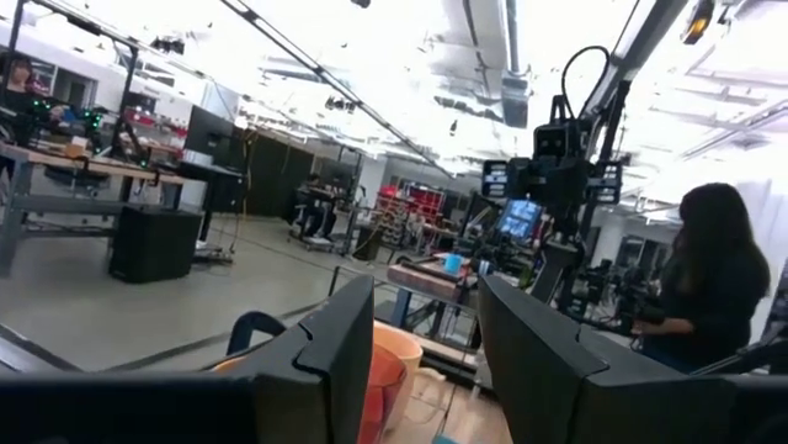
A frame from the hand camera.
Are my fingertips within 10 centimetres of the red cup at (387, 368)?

Nope

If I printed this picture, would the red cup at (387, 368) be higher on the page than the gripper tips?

Nope

